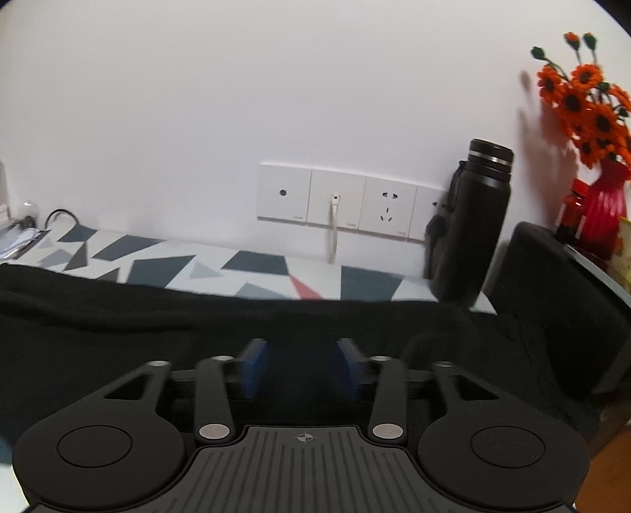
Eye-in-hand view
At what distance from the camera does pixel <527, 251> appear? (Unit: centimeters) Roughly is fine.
About 35 centimeters.
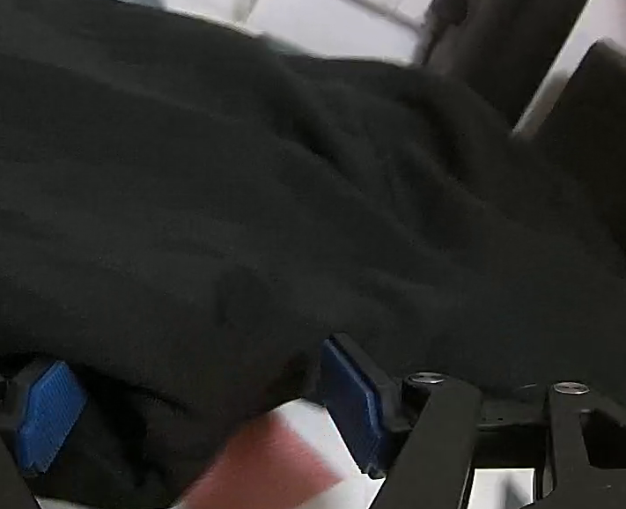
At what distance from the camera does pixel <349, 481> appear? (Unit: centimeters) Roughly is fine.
About 19 centimeters.
